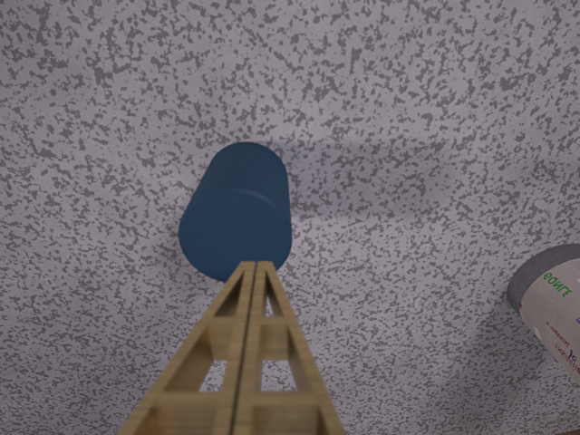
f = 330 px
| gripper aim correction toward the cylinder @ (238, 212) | left by 1 cm and up by 1 cm |
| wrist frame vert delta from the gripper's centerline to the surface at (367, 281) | down by 8 cm |
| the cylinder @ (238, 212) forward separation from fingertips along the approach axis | 3 cm |
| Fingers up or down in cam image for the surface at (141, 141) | up |
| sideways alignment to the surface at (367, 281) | right by 6 cm |
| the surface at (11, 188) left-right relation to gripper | left |
